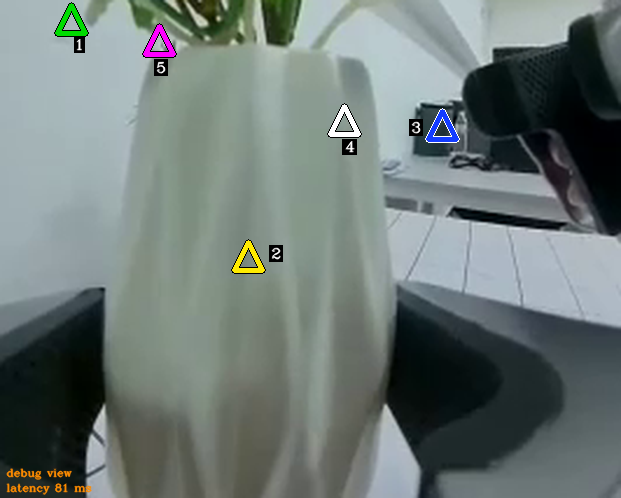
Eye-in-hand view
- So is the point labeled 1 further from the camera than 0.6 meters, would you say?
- no
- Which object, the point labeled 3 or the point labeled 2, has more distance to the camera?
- the point labeled 3
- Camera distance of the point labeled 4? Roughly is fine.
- 0.06 meters
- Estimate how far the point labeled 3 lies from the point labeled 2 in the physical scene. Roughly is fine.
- 1.81 meters
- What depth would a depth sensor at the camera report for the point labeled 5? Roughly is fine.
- 0.43 meters
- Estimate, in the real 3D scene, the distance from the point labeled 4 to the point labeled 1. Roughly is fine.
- 0.47 meters
